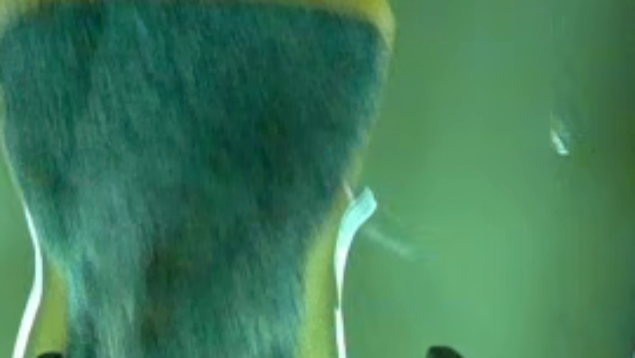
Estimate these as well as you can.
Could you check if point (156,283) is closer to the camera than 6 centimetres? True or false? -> False
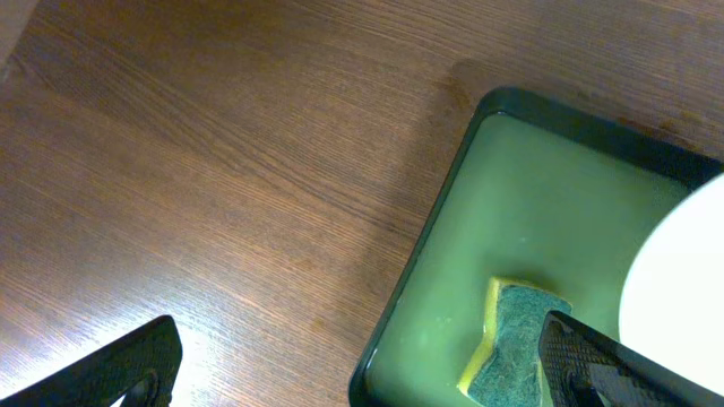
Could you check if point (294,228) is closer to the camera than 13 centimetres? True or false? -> False
